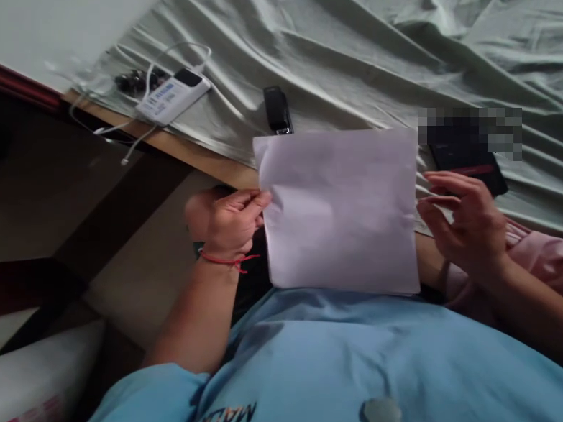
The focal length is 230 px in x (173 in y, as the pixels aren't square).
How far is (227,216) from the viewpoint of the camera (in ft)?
0.927

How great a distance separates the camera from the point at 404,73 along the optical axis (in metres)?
0.344

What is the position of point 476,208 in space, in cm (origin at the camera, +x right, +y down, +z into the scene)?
(19.0, -0.3, 19.8)

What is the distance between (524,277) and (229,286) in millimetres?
337

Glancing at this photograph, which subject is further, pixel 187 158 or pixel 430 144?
pixel 187 158

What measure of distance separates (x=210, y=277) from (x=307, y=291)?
142 mm

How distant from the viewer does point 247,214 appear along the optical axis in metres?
0.282

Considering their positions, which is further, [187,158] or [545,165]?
[187,158]

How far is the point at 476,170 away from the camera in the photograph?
293 mm

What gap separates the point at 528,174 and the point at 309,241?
34.2 cm

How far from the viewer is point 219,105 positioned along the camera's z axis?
433 mm

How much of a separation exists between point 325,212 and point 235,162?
210 millimetres

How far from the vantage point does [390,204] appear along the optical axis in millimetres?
300

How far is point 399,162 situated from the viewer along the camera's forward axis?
27.5 centimetres

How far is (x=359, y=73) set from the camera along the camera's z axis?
14.39 inches

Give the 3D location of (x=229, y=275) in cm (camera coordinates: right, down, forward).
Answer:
(-6.6, 10.9, 30.7)

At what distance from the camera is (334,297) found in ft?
1.017

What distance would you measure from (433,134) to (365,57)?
22.7 centimetres

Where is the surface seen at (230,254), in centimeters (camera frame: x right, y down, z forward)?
(-6.1, 6.9, 28.6)

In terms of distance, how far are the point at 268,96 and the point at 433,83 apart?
274 mm

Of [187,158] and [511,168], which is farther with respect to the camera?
[187,158]
